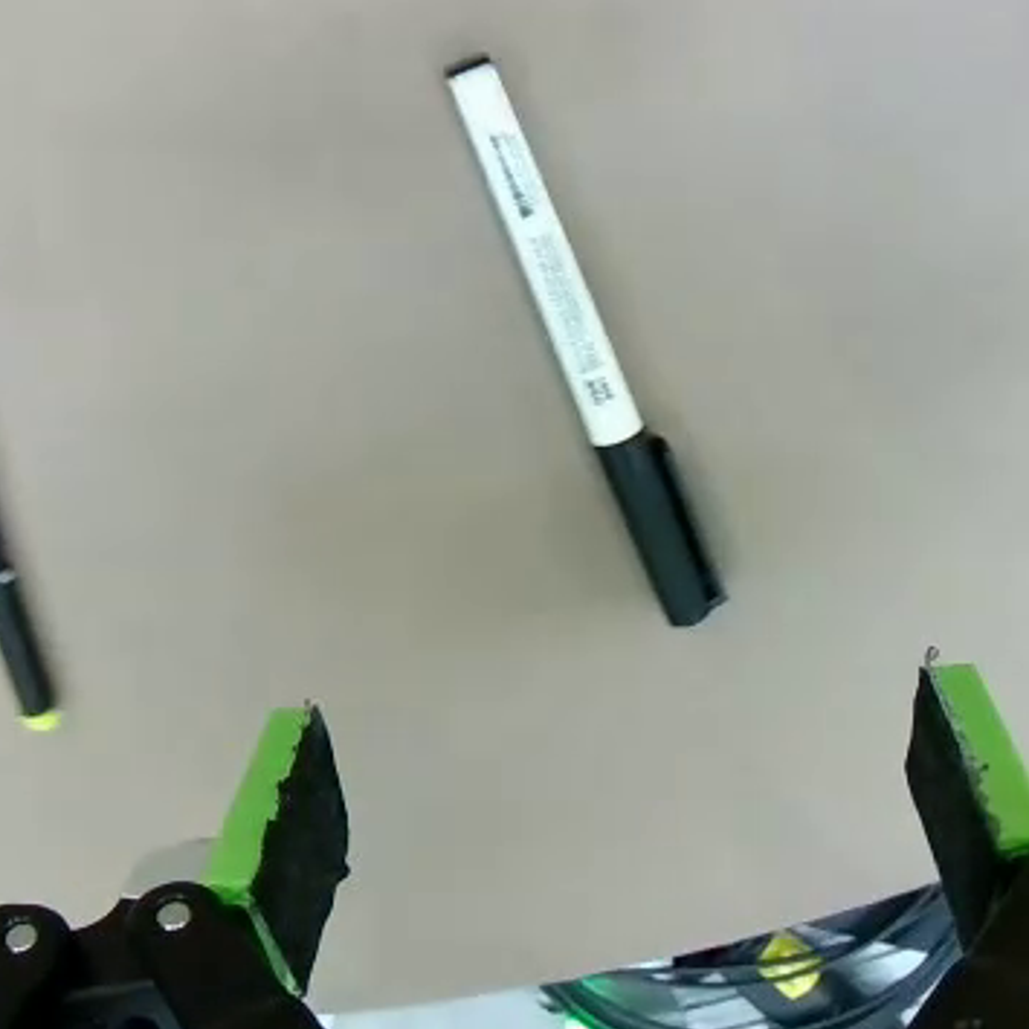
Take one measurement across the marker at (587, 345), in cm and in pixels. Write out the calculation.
Real size ≈ 13.6 cm
Endpoints: (466, 61), (704, 619)
Size in pixels = √((704 - 466)² + (619 - 61)²) = 607 px
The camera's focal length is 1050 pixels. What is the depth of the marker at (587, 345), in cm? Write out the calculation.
Distance from the camera = focal length · real size / size in pixels = 1050 · 13.6 / 607 = 23.5 cm
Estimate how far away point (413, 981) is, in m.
0.30
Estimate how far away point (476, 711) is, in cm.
26.1
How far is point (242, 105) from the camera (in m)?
0.21
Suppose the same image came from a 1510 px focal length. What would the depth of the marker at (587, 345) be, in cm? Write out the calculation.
Distance from the camera = focal length · real size / size in pixels = 1510 · 13.6 / 607 = 33.8 cm
